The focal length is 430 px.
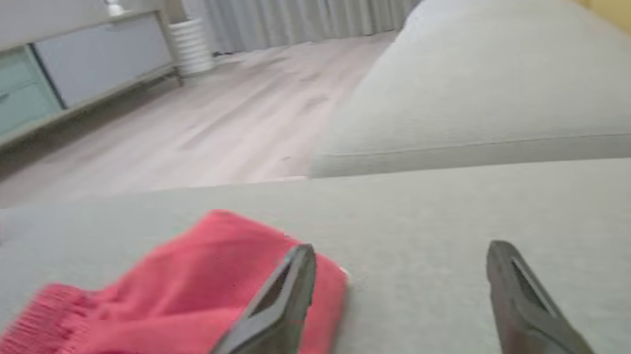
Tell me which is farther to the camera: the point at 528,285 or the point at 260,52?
the point at 260,52

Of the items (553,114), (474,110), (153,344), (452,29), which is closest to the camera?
(153,344)

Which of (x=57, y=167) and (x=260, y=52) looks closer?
(x=57, y=167)

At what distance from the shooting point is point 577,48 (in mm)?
651

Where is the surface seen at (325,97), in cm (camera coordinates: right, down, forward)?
(5.6, -38.3, 215.8)

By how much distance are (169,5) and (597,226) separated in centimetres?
364.3

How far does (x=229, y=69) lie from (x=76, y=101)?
1.216m

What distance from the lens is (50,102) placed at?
7.499ft

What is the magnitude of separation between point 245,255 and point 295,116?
1790mm

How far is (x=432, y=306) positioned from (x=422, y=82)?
0.512 m

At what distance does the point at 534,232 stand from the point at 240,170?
134.6 cm

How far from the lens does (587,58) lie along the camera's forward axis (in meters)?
0.605

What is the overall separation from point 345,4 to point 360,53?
0.900 m

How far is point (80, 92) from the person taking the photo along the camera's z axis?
7.993ft

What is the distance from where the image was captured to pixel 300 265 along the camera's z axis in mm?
100

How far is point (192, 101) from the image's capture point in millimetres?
2701

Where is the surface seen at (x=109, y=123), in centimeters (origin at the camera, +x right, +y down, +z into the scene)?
(-111.4, -28.3, 263.3)

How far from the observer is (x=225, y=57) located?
3.989 metres

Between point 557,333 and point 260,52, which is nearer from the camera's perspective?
point 557,333

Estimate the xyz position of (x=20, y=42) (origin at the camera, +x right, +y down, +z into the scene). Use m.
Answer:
(-1.284, -0.583, 2.176)

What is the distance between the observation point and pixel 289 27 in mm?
3904

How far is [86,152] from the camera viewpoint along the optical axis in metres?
2.195

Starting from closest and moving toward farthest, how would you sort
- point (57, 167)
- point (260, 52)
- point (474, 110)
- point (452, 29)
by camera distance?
1. point (474, 110)
2. point (452, 29)
3. point (57, 167)
4. point (260, 52)
